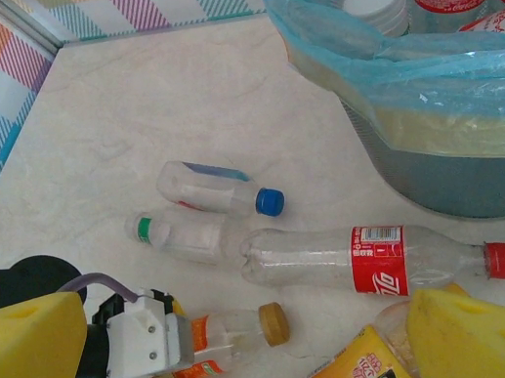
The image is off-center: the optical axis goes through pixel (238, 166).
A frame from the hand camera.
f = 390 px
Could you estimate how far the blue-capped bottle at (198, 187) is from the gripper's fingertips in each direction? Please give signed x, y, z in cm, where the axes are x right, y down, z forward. [-5.0, -1.0, 37.4]
